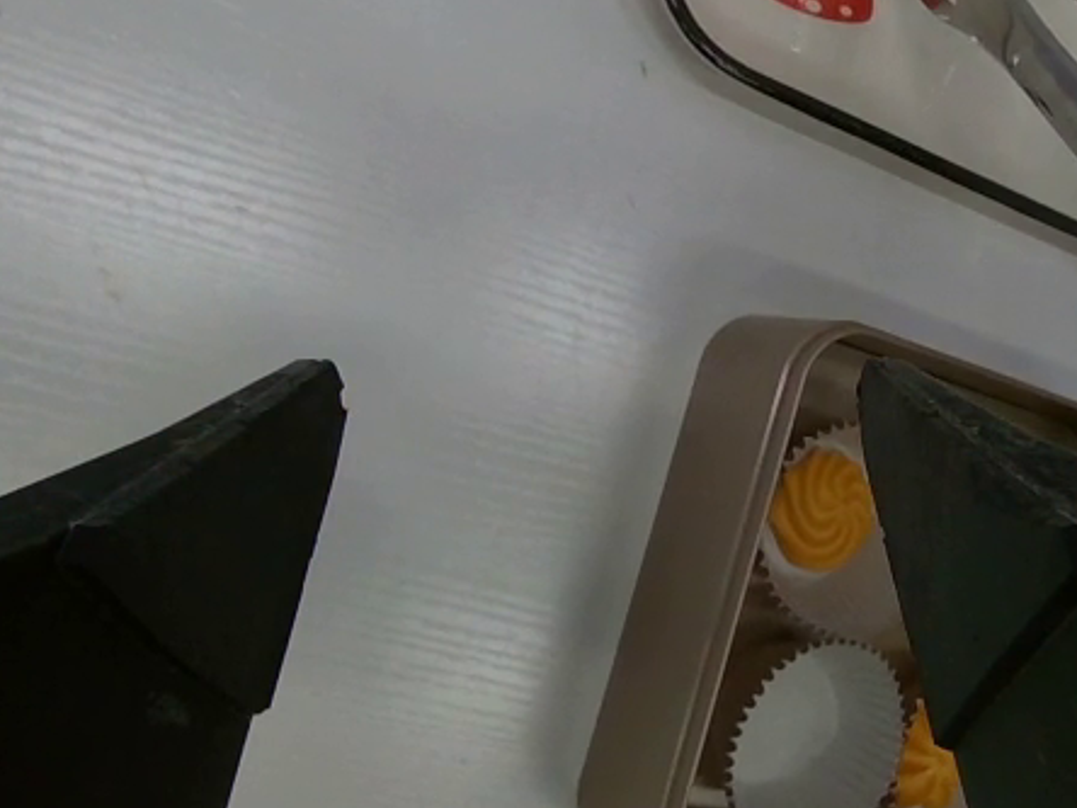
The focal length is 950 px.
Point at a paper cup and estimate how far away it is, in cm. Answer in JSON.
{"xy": [818, 733], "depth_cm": 32.2}
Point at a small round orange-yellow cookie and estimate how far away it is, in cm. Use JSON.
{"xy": [825, 510], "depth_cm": 32.5}
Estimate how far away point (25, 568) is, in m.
0.07
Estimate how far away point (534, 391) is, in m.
0.30
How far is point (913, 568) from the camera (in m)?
0.13
